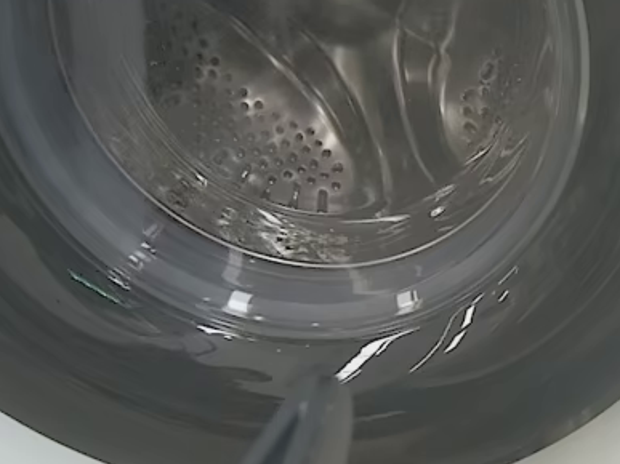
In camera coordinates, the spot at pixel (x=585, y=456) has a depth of 0.487 m.
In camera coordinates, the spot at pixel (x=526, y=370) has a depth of 0.418 m.
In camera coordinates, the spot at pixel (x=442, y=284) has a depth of 0.457 m.
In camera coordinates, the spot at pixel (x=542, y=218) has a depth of 0.412 m.
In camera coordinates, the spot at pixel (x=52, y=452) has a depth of 0.513 m.
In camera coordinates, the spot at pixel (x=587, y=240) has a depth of 0.391 m.
